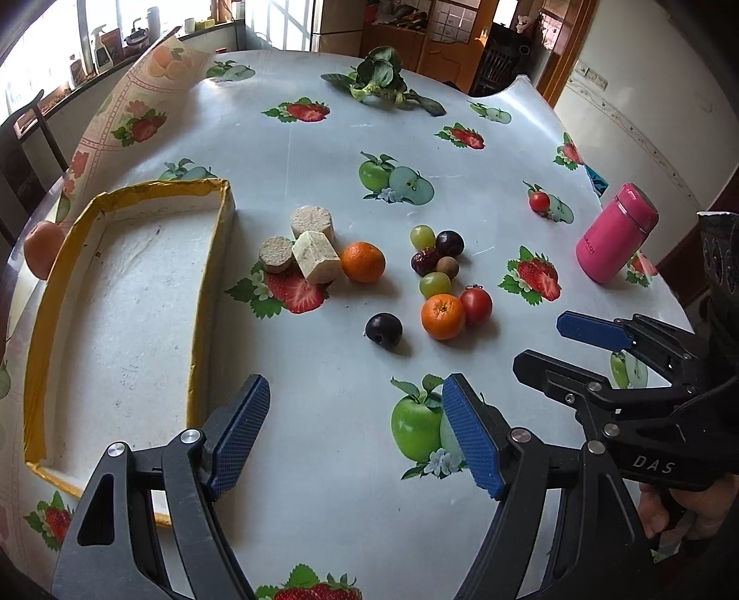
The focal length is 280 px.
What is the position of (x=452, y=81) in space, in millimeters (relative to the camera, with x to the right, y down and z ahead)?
(780, -1784, 1671)

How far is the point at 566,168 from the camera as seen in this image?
0.38m

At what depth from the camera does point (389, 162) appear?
1.042ft

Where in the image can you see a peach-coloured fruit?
(42, 247)

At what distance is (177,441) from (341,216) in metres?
0.25

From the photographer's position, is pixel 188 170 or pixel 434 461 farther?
pixel 188 170

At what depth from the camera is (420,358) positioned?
0.21m

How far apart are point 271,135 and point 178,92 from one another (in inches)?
8.97

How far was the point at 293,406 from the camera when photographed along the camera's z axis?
0.19 metres

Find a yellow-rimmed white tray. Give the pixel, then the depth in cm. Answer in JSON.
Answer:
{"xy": [202, 296], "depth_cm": 17.9}

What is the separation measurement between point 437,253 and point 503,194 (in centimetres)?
18.3

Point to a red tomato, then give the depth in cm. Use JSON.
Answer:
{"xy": [476, 305], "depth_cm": 21.7}

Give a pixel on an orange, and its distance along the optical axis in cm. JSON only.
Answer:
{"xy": [442, 315], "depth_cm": 20.7}

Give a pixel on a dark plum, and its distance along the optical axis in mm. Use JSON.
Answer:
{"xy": [384, 330], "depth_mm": 206}

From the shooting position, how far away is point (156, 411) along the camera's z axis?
0.17 meters

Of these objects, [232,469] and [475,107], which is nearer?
[232,469]

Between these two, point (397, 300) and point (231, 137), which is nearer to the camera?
point (397, 300)

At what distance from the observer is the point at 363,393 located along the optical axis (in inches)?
7.76

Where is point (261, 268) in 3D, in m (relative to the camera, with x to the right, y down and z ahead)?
(-0.083, -0.031, 0.242)

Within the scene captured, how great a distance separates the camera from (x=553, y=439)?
0.18 m

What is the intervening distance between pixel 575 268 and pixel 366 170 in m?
0.29

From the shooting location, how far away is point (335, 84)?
369 mm

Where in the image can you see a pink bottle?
(614, 233)
